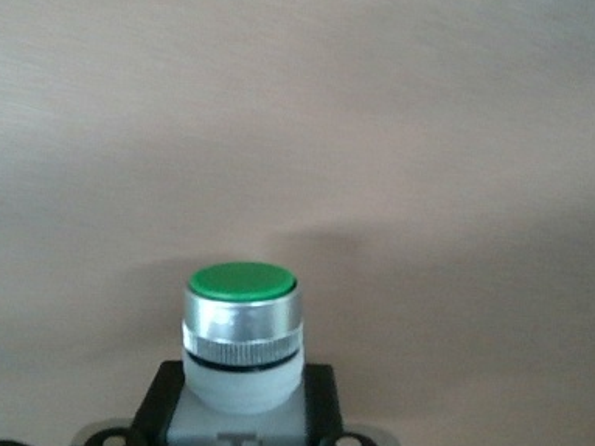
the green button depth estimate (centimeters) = 13.1
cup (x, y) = not in view
